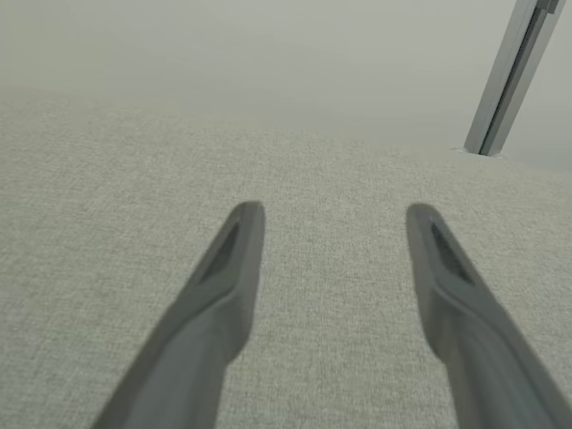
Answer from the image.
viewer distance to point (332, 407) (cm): 20
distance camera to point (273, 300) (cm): 24
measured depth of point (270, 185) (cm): 33
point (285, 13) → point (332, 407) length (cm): 59
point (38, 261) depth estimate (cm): 26
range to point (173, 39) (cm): 70
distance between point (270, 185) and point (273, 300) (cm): 11
